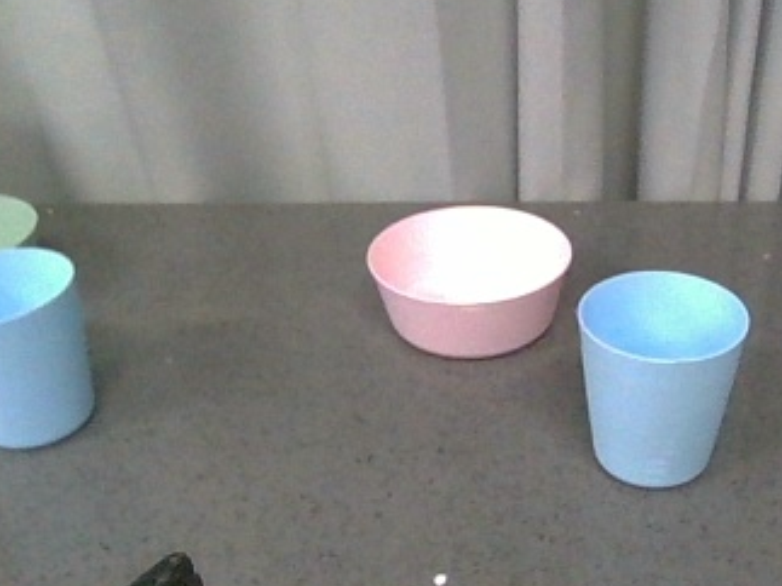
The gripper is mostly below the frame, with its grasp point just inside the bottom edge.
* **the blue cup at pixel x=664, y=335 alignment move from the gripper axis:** 64 millimetres to the right, then 160 millimetres down
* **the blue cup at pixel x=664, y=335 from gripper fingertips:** 387 millimetres
